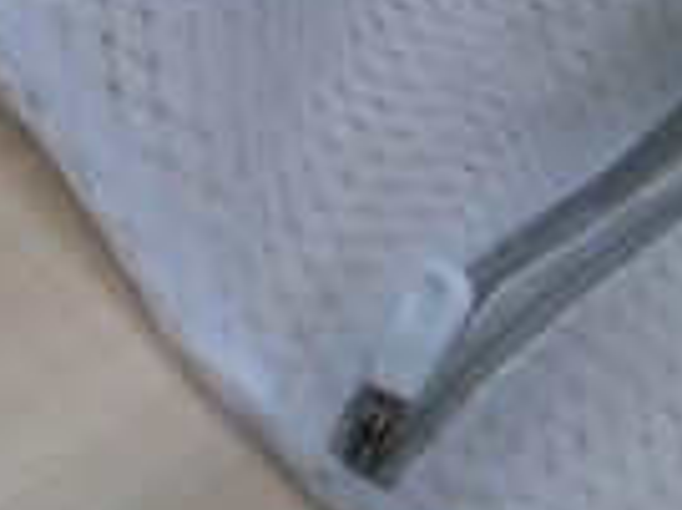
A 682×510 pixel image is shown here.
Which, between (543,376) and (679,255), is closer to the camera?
(543,376)

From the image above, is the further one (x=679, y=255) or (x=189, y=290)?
(x=679, y=255)

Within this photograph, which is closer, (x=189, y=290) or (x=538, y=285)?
(x=189, y=290)

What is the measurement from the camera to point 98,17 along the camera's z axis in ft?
0.56

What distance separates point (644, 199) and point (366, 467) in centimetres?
7.7

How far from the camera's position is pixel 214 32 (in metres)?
0.18

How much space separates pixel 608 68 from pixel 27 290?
0.389 feet

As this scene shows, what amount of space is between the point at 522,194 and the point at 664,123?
0.122 ft

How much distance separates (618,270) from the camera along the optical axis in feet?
0.62

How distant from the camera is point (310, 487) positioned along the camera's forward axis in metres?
0.15

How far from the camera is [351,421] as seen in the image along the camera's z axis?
0.15 m

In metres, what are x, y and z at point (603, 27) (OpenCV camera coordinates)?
(0.049, -0.042, 0.221)

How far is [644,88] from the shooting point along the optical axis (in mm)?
217

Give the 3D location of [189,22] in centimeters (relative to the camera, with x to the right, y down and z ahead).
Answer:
(-2.4, -3.6, 17.6)

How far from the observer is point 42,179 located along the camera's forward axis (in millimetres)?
168

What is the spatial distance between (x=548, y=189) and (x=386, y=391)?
0.06m

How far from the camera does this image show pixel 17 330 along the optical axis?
6.00 inches

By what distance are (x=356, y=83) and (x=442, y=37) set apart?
0.02m

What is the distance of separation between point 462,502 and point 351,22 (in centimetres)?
8.8

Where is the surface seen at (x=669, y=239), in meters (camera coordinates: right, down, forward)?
(0.055, -0.002, 0.196)

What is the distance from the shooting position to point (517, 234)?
187 mm
